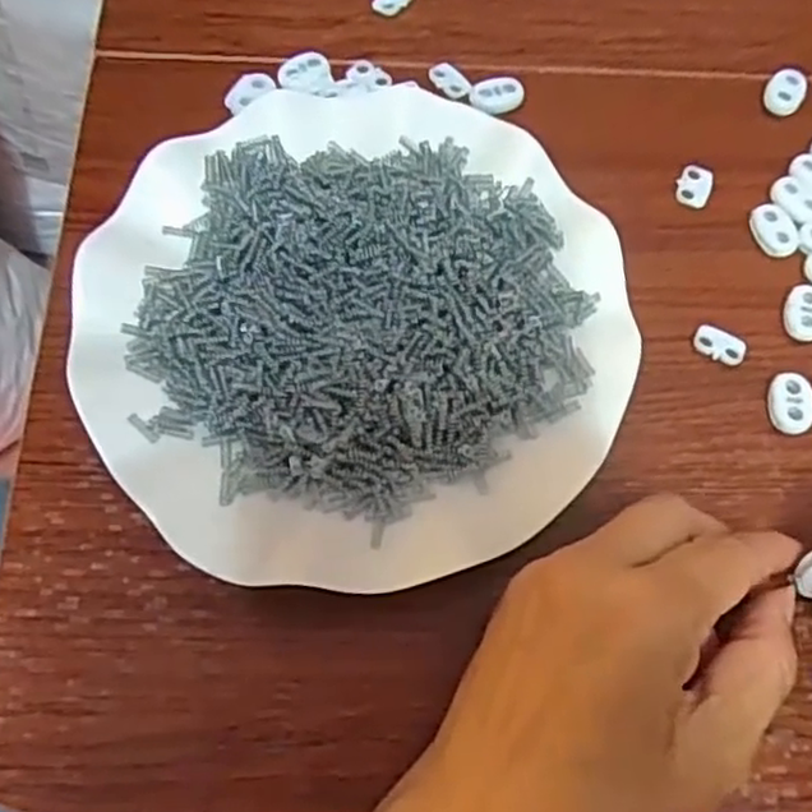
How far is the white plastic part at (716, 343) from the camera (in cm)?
31.7
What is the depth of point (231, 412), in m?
0.29
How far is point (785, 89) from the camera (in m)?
0.36
